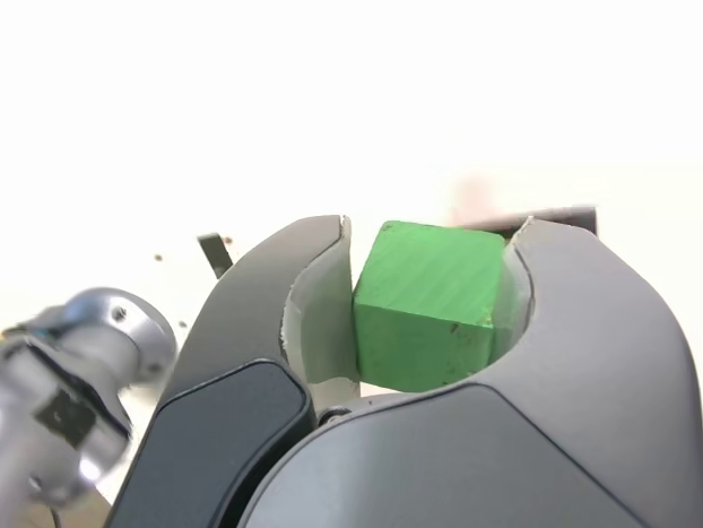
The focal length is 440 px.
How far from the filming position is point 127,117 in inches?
11.93

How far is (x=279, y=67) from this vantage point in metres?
0.28

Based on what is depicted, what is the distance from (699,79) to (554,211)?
0.351 ft

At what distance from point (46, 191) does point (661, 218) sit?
45.0 cm

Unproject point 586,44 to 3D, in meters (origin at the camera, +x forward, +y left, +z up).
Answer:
(0.253, -0.136, 0.127)

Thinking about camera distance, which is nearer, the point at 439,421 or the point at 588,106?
the point at 439,421

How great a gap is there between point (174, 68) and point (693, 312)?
40.9cm

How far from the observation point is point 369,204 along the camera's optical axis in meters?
0.32

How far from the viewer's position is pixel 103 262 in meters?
0.37

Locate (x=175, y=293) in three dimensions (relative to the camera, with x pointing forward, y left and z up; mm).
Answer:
(374, 149, -25)

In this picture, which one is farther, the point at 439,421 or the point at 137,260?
the point at 137,260

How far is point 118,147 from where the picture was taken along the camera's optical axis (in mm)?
315

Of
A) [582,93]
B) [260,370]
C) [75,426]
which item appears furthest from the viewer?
[75,426]

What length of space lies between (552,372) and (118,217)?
35.6 centimetres

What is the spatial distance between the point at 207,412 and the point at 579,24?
0.28 m

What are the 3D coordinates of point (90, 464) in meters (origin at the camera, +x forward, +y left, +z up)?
(0.317, 0.188, -0.145)

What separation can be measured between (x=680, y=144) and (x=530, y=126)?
0.308 ft

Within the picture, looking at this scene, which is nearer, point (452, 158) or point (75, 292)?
point (452, 158)

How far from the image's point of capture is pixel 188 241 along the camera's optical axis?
0.35 meters

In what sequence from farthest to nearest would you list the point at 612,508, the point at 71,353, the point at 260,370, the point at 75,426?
the point at 71,353, the point at 75,426, the point at 260,370, the point at 612,508

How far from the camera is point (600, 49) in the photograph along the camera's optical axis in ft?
0.83

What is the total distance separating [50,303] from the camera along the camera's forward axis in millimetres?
396

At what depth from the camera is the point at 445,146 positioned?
0.952ft
